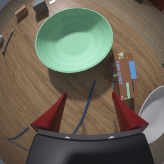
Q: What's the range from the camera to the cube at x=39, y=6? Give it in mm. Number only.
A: 155
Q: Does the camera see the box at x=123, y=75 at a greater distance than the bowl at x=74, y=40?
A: No.
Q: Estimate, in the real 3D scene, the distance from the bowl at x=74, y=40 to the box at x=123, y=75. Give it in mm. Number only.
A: 132
